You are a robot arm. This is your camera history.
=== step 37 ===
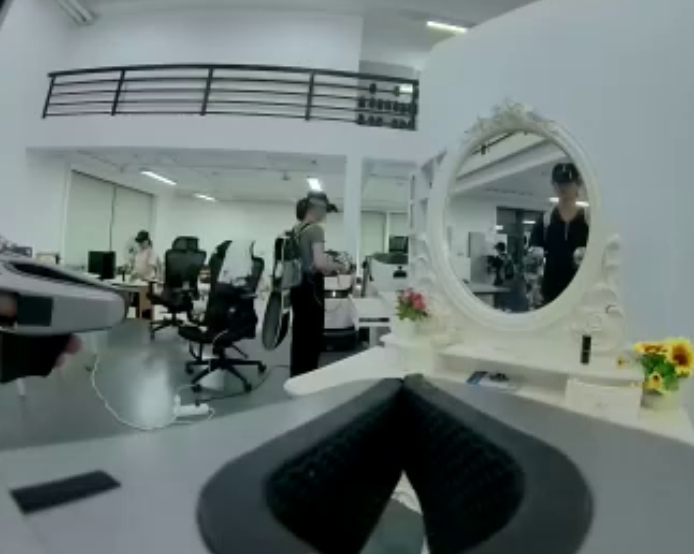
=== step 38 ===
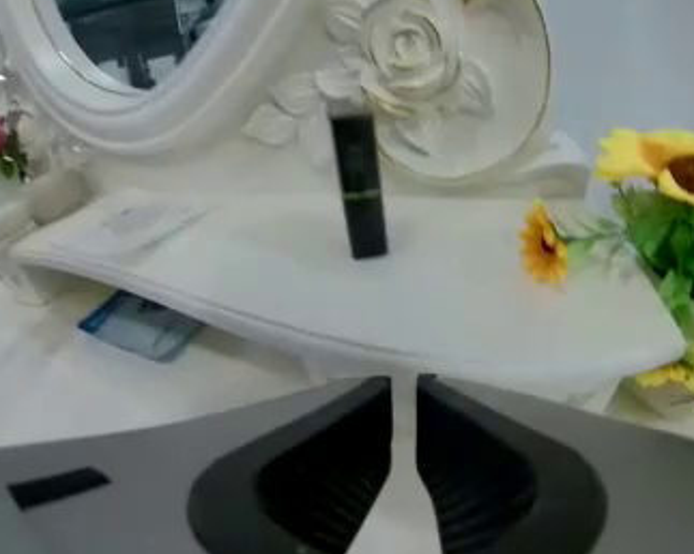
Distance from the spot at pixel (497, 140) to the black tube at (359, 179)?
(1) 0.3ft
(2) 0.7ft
(1) 0.3ft

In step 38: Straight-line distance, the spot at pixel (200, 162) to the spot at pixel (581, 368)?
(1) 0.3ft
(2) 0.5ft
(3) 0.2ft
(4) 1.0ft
(4) 1.0ft

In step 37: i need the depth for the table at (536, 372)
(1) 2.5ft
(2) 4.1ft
(1) 2.5ft

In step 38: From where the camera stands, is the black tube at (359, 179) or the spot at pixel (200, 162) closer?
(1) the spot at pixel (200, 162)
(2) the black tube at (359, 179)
(2) the black tube at (359, 179)

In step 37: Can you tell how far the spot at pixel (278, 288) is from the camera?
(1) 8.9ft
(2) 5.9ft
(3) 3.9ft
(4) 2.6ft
(1) 8.9ft

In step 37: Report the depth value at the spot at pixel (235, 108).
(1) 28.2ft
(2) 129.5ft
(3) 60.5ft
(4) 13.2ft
(4) 13.2ft

